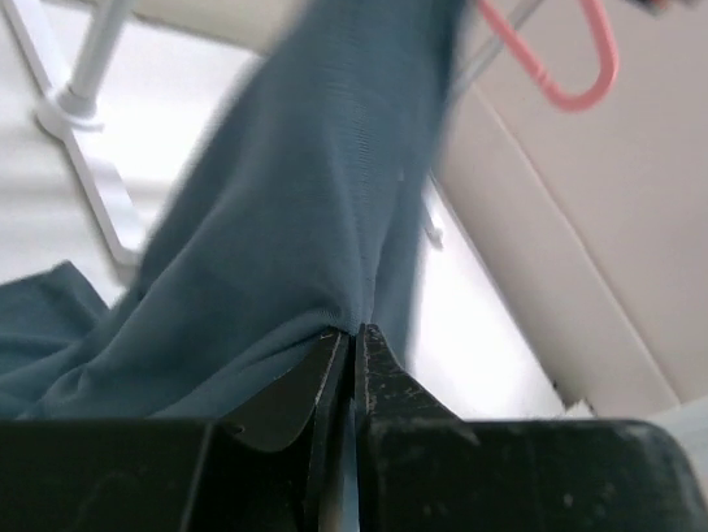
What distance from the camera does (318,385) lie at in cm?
9.5

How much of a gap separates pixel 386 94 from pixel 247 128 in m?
0.04

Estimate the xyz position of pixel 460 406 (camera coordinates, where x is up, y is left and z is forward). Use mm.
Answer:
(-179, -136, 640)

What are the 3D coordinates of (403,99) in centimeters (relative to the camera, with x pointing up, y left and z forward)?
(5.3, -1.6, 16.4)

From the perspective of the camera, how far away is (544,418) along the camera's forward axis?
2.406ft

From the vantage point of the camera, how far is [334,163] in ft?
0.48

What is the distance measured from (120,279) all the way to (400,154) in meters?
0.38

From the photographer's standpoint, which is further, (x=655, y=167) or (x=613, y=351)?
(x=613, y=351)

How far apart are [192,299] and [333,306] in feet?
0.16

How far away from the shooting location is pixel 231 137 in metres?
0.16

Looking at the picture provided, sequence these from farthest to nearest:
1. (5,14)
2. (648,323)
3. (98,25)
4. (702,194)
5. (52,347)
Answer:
(648,323), (702,194), (5,14), (98,25), (52,347)

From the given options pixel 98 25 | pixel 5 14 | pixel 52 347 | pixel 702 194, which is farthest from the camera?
pixel 702 194

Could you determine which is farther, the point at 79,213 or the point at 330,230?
the point at 79,213

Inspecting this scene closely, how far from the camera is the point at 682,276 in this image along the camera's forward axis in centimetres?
71.8

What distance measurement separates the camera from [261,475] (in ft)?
0.15

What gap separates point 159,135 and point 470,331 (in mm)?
483

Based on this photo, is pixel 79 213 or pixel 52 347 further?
pixel 79 213

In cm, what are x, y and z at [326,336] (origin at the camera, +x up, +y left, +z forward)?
(-1.8, 0.7, 12.9)

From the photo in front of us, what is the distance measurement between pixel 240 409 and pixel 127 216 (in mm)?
446

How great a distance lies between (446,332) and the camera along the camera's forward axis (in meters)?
0.70

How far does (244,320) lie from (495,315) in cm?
69.3

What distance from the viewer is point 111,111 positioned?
559 millimetres

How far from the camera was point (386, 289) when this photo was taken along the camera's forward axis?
0.17m
